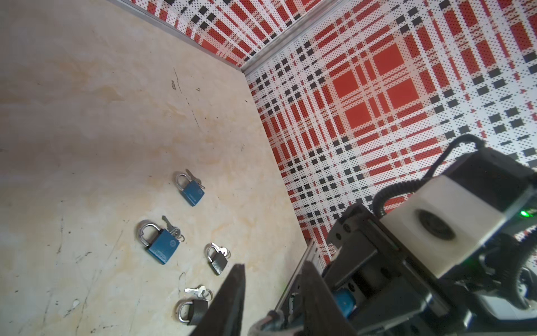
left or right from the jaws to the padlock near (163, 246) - left
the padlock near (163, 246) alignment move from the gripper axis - left by 166 millimetres, down by 146 millimetres
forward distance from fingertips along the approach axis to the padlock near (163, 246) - 149 millimetres
